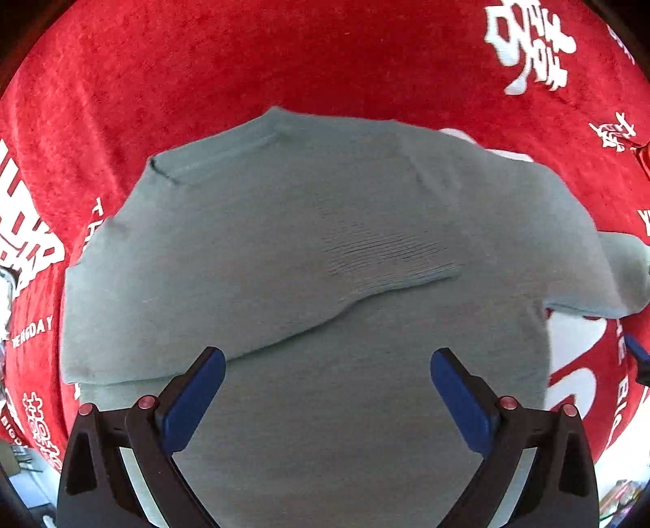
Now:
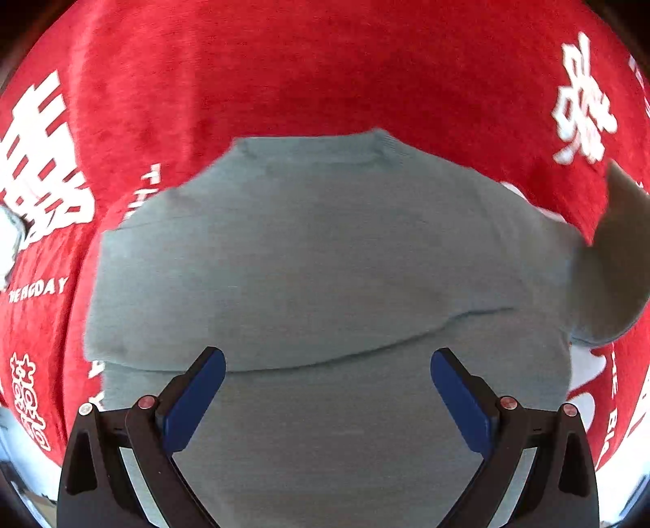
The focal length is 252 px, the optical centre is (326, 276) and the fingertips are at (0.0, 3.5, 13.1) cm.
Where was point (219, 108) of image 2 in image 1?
[123, 136]
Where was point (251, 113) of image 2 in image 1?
[151, 131]
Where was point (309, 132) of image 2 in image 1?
[208, 132]
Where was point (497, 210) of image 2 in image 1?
[431, 163]
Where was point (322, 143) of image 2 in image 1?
[222, 139]
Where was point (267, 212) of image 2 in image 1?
[188, 219]
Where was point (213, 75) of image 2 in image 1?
[109, 110]
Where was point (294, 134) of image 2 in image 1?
[195, 138]
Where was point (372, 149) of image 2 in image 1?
[273, 130]
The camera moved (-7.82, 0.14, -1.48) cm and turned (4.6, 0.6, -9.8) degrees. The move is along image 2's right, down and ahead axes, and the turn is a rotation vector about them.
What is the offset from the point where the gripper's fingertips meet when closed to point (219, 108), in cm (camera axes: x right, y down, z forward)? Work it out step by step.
Match in image 1: (123, 136)
Lens distortion: too large to triangulate
Depth by eye ≈ 19.2 cm
Right of the camera ≈ -10.7 cm
Down from the camera ≈ -16.8 cm
From the fingertips = (right, down, depth) - fingertips = (-10.7, -16.8, 19.2) - (0.0, 3.5, 13.1) = (-10.7, -20.3, 6.1) cm
Between the fingers? no
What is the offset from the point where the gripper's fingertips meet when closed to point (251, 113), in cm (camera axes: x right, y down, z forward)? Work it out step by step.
Match in image 1: (151, 131)
Lens distortion: too large to triangulate
Depth by eye ≈ 20.3 cm
Right of the camera ≈ -7.4 cm
Down from the camera ≈ -16.2 cm
From the fingertips = (right, down, depth) - fingertips = (-7.4, -16.2, 20.3) - (0.0, 3.5, 13.1) = (-7.4, -19.7, 7.2) cm
Between the fingers? no
